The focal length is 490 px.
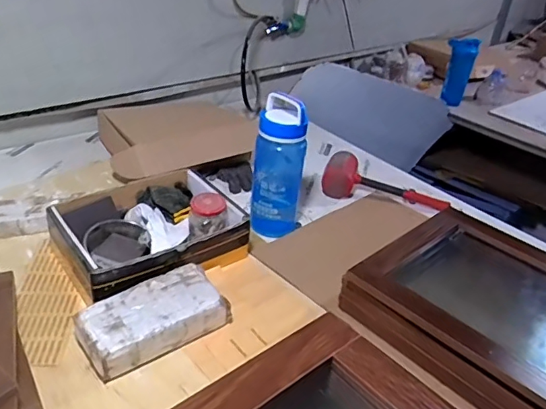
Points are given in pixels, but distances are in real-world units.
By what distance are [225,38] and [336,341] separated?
1.290 metres

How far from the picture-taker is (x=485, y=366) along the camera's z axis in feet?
2.300

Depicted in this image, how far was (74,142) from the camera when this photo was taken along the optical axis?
4.351 feet

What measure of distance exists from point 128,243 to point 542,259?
0.767m

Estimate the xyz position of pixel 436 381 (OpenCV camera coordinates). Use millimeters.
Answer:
(252, 274, 776)

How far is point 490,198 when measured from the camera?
199.7 cm

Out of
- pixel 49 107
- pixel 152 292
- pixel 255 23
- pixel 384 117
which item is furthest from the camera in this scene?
pixel 384 117

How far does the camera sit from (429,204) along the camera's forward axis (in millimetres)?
1243

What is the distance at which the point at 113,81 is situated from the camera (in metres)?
1.381

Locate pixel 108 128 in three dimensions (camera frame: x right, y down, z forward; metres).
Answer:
(-0.418, -0.192, 1.243)

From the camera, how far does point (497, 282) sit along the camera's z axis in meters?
0.881

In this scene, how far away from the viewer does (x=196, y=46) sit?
5.031 ft

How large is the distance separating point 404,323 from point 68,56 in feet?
3.442

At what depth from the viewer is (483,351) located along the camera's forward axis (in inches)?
27.73

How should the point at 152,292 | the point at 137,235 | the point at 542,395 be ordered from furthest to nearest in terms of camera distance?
the point at 137,235 → the point at 152,292 → the point at 542,395

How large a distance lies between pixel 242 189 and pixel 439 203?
19.22 inches

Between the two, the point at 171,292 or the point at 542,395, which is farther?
the point at 171,292

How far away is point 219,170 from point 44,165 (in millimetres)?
453

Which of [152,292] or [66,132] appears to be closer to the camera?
[152,292]

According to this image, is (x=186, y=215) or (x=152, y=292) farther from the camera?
(x=186, y=215)

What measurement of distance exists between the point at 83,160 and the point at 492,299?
101.3cm

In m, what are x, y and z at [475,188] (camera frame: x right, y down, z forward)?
(0.832, -0.065, 2.061)

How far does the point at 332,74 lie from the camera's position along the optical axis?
171.7 centimetres
